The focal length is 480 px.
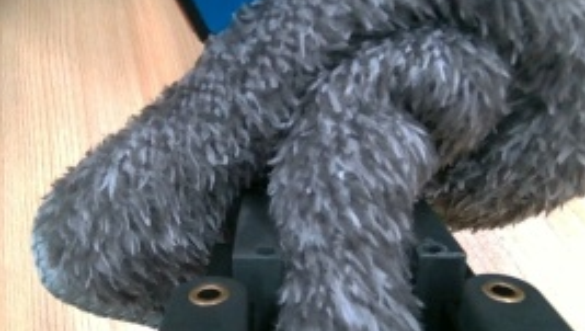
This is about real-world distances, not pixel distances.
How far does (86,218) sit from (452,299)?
0.07 meters

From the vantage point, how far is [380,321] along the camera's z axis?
0.216 ft

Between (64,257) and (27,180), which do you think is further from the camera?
(27,180)

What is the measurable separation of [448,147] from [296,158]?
27 millimetres

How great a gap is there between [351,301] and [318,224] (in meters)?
0.01

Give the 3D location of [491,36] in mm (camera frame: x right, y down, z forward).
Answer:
(33, -21, 79)

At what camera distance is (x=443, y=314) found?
7.4 centimetres

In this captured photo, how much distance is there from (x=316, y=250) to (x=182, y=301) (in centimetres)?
2.1

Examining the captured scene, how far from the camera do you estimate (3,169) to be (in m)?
0.19

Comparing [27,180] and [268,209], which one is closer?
[268,209]

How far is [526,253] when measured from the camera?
0.16 m

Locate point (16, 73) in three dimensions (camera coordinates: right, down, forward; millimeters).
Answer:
(-127, -42, 218)

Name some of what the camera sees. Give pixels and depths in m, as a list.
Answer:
- grey fuzzy cloth [371,139]: 0.076 m

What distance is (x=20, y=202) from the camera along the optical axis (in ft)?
0.60

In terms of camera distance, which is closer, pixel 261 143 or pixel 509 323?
pixel 509 323

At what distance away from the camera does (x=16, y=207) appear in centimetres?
18.1

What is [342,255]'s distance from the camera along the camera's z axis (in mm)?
70

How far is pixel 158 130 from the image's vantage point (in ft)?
0.29
